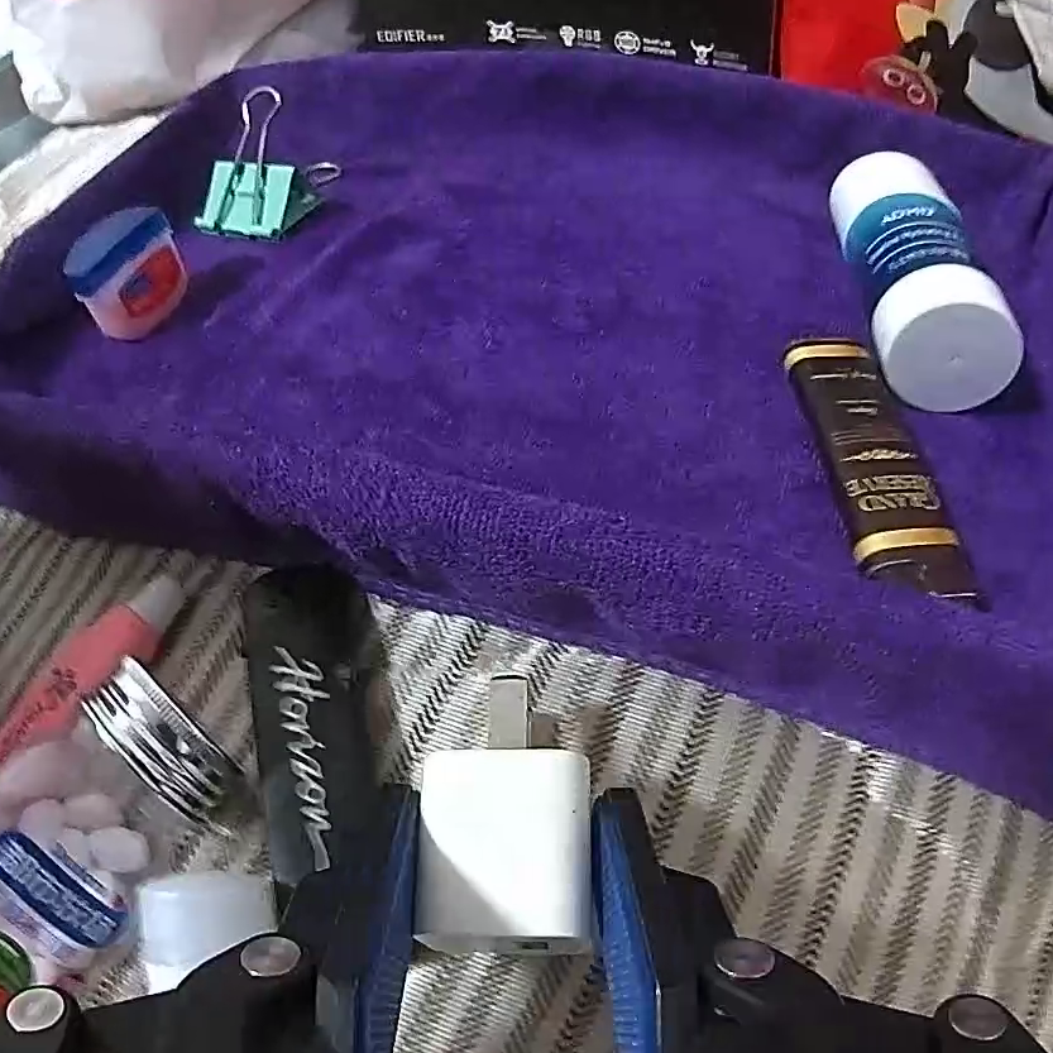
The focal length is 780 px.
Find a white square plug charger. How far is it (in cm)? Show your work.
Location: (502, 852)
Edge pixels: (420, 812), (591, 817)
Span in pixels = √((591 − 420)² + (817 − 812)²) = 171 px
Actual span ≈ 2.4 cm
Distance = focal length × actual span ÷ span in pixels = 780 × 2.4 ÷ 171 = 10.9 cm
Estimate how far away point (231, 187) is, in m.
0.231
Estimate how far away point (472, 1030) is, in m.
0.114
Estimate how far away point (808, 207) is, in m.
0.213
